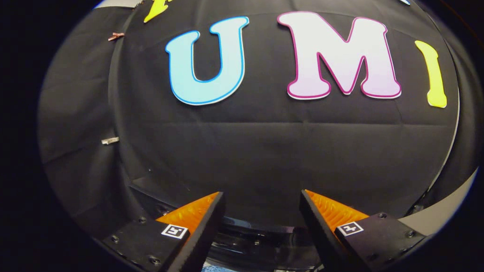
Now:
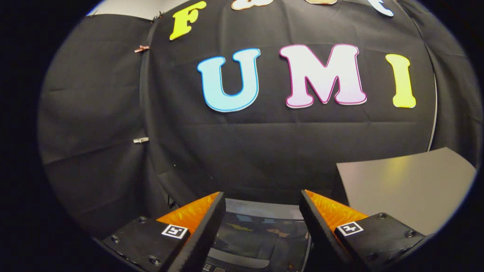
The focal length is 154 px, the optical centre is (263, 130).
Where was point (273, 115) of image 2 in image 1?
[267, 110]
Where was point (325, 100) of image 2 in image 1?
[347, 90]
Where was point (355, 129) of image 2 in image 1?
[384, 133]
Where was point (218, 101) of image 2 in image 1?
[188, 90]
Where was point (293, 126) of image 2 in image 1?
[298, 128]
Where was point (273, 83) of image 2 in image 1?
[267, 61]
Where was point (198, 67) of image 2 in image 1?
[167, 46]
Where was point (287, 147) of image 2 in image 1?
[287, 158]
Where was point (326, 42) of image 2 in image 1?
[343, 12]
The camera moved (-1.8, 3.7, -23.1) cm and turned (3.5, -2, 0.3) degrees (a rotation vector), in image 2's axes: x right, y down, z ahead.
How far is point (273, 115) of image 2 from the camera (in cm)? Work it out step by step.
Match in image 1: (267, 110)
Lens distortion: small
Corrected for the turn = (267, 110) rotated by (-3.5, 2, -0.3) degrees = (272, 119)
Parallax in y = 119 - 115 = 4 px, too small to triangulate
Estimated depth ≈ 64.9 cm
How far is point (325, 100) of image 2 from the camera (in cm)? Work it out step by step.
Match in image 1: (347, 90)
Lens distortion: too large to triangulate
Estimated depth ≈ 58.2 cm
